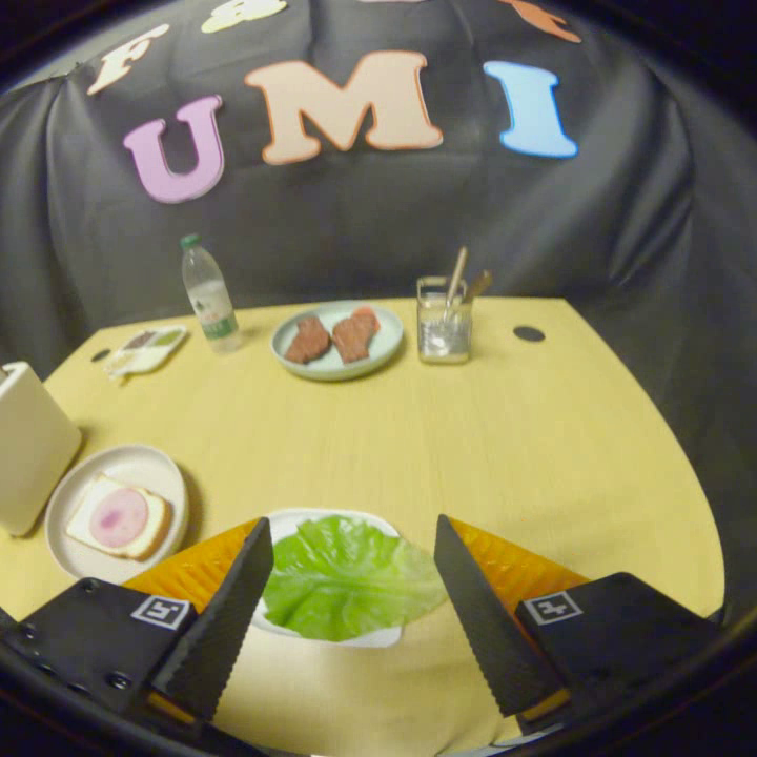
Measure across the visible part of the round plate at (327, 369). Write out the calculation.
Actual size ≈ 21.3 cm
Opposite edges: (271, 341), (401, 341)
Apparent size = 401 − 271 = 130 px
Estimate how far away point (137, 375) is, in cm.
55.8
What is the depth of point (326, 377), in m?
0.482
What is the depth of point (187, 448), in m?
0.394
